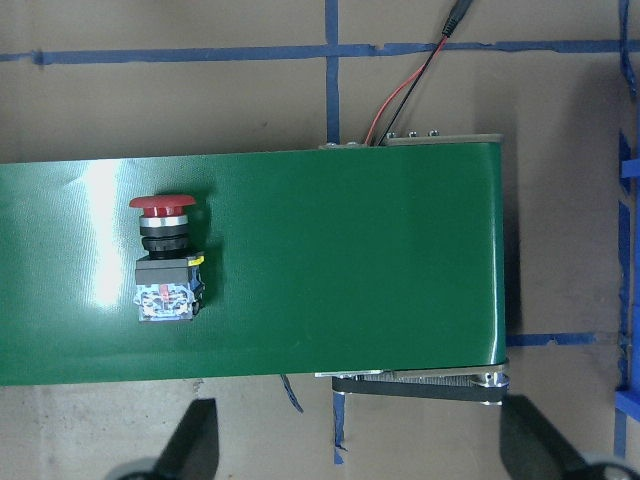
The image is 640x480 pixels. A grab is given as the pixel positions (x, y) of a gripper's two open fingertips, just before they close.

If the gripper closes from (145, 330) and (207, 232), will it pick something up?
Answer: Yes

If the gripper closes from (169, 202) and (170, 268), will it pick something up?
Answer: No

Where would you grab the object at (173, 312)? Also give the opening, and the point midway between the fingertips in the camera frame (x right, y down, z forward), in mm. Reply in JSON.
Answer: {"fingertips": [[167, 188], [178, 324]], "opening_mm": 90, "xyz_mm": [-98, 11, 306]}

